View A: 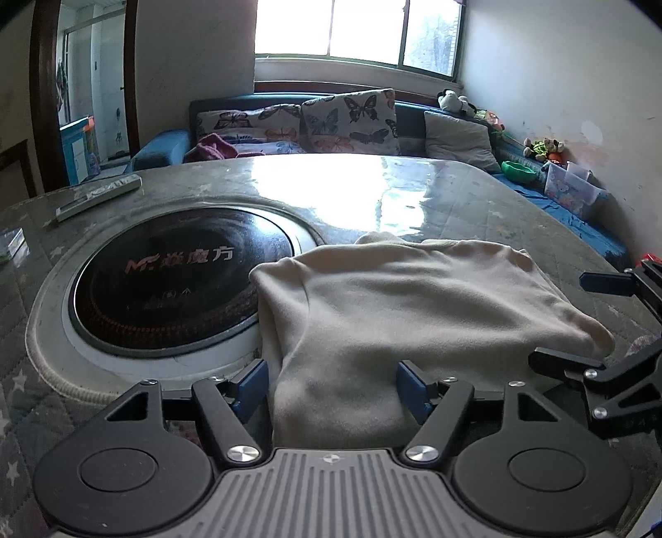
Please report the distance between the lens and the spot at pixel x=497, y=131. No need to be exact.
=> 81 inches.
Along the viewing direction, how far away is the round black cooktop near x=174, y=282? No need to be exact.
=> 10 inches.
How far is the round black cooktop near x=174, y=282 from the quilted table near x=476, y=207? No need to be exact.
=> 17 inches.
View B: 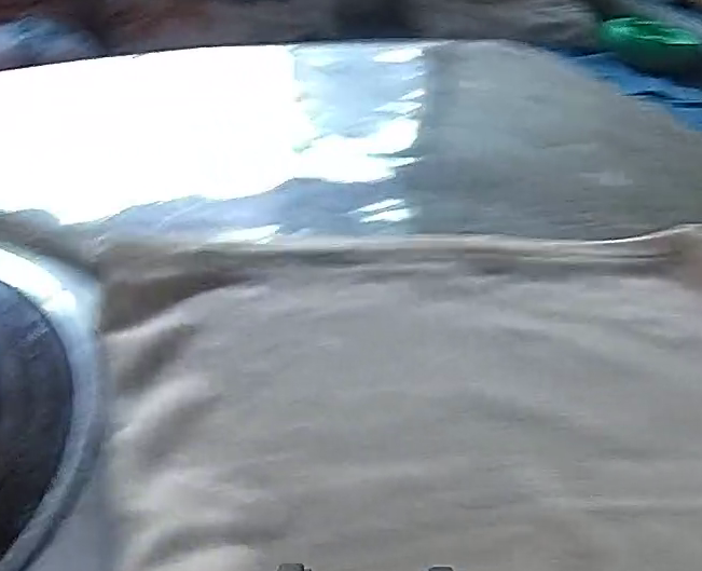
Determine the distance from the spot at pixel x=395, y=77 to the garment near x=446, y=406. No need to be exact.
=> 15 inches.
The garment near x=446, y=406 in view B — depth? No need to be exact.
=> 10 inches.
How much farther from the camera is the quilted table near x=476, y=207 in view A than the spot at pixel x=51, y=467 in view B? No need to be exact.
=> 8 inches.
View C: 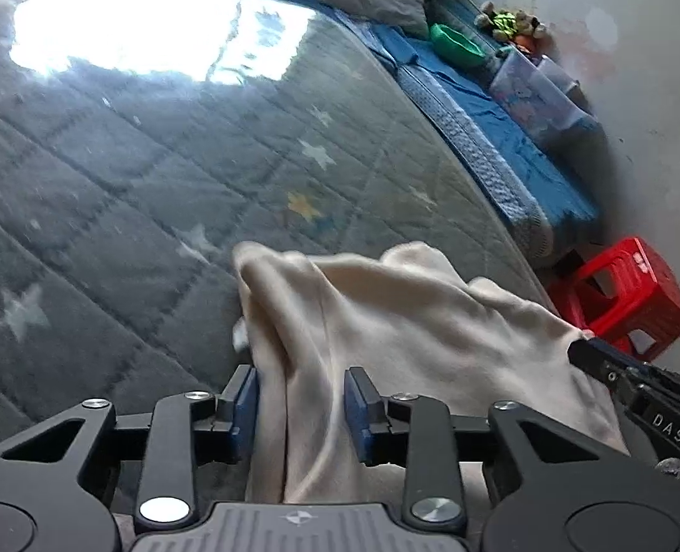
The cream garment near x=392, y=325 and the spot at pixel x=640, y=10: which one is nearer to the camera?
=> The cream garment near x=392, y=325.
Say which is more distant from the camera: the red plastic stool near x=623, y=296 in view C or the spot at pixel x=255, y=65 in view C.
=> The red plastic stool near x=623, y=296 in view C.
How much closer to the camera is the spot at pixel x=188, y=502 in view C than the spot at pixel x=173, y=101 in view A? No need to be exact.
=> 56 inches.
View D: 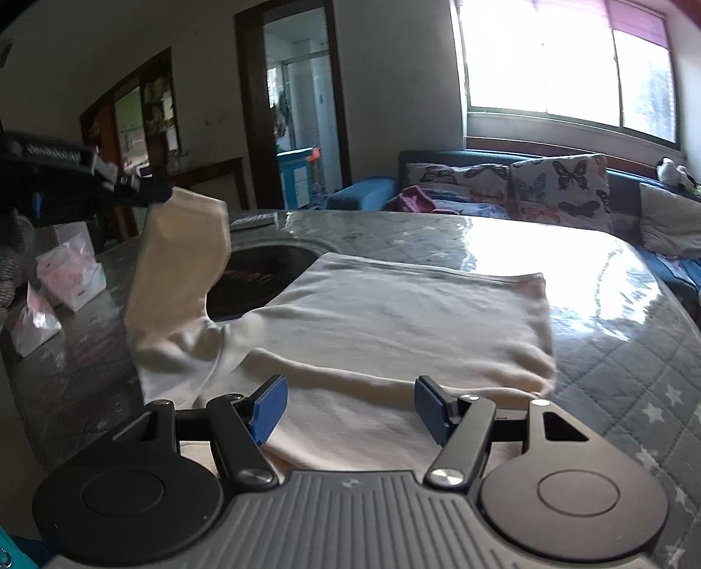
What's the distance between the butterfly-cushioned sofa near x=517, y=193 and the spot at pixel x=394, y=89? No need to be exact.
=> 41 inches.
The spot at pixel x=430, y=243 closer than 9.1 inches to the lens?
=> No.
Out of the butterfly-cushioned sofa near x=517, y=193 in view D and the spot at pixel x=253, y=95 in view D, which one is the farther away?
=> The spot at pixel x=253, y=95 in view D.
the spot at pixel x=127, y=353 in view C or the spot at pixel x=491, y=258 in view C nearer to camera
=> The spot at pixel x=127, y=353 in view C.
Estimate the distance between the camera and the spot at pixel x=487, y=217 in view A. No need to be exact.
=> 16 inches.
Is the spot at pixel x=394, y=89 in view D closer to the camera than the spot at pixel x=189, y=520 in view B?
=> No.
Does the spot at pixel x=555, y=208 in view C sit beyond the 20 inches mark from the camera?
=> Yes.
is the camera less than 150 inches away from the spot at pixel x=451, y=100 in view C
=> Yes.
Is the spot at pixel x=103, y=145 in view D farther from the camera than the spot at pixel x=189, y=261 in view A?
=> Yes.
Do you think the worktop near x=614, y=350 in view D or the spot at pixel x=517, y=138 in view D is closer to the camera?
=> The worktop near x=614, y=350 in view D.
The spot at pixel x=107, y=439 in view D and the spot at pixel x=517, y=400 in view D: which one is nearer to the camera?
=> The spot at pixel x=107, y=439 in view D.
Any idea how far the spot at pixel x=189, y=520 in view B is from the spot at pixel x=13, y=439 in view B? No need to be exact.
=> 3 inches.
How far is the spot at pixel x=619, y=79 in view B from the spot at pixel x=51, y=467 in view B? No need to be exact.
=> 78 inches.
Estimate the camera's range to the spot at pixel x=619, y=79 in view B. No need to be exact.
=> 77 inches.
